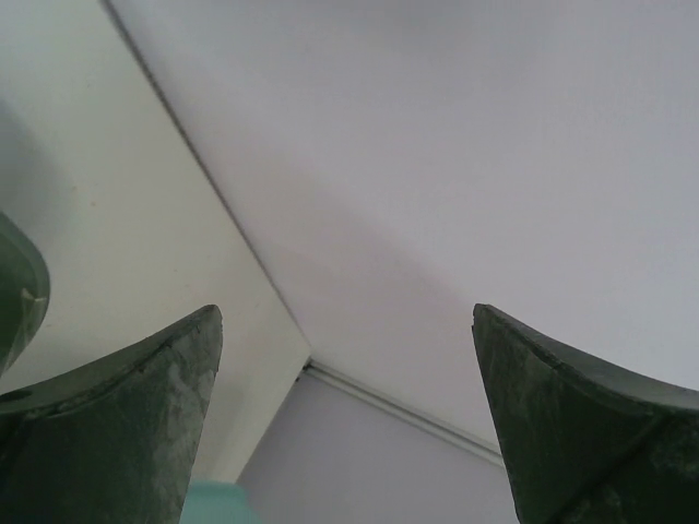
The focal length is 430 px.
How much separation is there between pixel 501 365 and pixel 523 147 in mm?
180

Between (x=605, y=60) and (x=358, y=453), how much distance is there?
83.4 cm

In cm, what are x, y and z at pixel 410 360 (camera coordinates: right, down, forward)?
(8.9, 15.2, 65.9)

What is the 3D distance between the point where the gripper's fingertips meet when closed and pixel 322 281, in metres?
0.43

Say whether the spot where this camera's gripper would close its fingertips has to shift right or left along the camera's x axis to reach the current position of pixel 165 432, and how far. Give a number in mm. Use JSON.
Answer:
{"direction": "left", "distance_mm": 44}

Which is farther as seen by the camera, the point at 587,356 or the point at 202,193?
the point at 202,193

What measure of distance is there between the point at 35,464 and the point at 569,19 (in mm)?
241

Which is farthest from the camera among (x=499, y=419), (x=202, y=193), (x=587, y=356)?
(x=202, y=193)

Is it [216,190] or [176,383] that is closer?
[176,383]

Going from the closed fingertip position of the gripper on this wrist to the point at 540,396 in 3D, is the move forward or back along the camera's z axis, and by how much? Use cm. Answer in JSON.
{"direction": "back", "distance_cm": 5.2}

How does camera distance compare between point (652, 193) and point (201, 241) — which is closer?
point (652, 193)

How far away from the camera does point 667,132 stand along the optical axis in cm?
21.0

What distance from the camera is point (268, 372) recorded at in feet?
2.48

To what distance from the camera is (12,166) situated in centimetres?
30.5

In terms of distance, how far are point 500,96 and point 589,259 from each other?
143 mm

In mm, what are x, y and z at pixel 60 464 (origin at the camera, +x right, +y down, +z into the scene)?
(-46, 32, 67)

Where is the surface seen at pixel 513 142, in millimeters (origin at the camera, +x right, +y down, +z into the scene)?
(98, -73, 258)

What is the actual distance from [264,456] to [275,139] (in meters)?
0.74

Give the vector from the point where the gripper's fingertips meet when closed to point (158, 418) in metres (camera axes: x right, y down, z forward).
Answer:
(-0.044, 0.019, -0.049)

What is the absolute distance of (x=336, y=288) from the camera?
57.5 cm

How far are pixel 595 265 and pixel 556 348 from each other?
0.24 m

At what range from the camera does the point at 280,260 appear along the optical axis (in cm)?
59.1

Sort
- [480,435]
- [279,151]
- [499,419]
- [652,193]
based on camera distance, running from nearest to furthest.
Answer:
[499,419], [652,193], [279,151], [480,435]

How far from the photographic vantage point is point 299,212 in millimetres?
456

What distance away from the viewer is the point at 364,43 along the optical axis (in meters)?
0.25

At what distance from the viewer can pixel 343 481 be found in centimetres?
84.2

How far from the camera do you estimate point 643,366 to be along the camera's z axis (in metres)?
0.38
